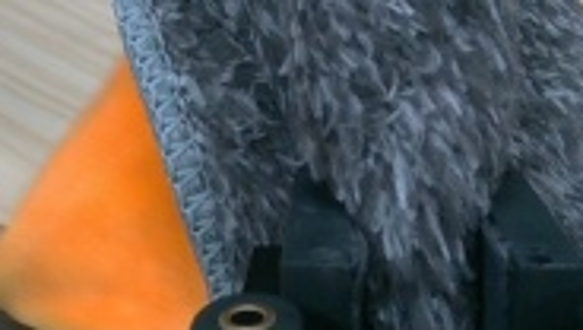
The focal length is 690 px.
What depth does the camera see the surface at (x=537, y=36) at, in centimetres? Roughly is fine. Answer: 11
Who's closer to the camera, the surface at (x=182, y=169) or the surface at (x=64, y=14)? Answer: surface at (x=182, y=169)
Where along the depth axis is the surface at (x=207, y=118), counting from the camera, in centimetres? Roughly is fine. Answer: 9
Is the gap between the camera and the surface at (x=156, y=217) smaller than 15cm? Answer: yes
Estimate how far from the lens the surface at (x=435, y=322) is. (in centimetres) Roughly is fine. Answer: 8
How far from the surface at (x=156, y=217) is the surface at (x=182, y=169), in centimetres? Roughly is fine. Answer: 2
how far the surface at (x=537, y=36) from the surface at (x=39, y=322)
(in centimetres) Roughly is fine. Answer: 10
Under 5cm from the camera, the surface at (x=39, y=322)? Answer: no
